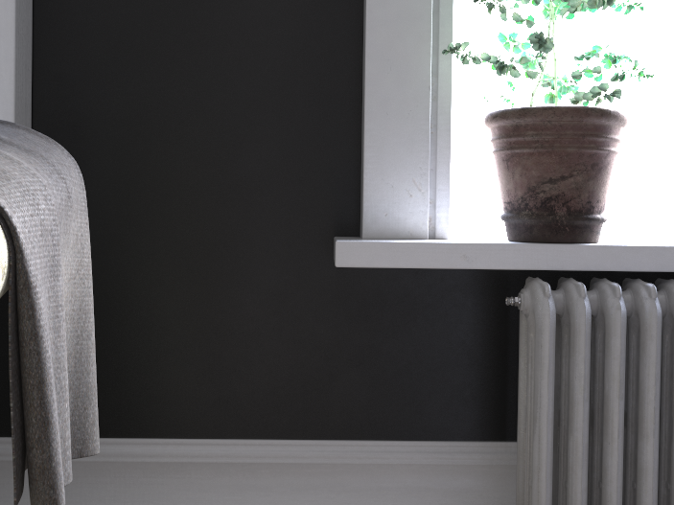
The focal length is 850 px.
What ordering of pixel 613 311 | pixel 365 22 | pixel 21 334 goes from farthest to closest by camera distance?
pixel 365 22 > pixel 613 311 > pixel 21 334

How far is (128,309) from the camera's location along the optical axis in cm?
243

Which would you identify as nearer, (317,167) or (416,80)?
(416,80)

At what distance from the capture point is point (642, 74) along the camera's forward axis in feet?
6.97

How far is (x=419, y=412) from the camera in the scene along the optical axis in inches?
96.9

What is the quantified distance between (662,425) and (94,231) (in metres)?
1.62

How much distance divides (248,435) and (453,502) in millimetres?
615

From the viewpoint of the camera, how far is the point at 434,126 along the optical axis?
2.33 m

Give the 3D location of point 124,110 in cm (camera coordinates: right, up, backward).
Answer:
(-60, 40, -240)

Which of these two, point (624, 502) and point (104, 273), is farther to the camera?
point (104, 273)

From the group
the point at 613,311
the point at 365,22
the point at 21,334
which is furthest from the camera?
the point at 365,22

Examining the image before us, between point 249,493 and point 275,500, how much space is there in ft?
0.25

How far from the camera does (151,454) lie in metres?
2.43

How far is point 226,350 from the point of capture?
2443 millimetres

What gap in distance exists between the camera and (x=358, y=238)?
7.66 ft

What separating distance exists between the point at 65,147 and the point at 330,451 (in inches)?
45.1

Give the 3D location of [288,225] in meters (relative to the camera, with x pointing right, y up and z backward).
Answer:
(-0.14, 0.08, -2.43)

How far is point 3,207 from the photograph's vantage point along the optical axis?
1.08 metres

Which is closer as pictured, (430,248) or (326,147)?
(430,248)

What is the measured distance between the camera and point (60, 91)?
2.39 m

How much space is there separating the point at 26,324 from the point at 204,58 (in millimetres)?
1448

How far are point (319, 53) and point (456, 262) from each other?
74 cm

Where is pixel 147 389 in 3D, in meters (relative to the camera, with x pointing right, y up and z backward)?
(-0.54, -0.39, -2.44)
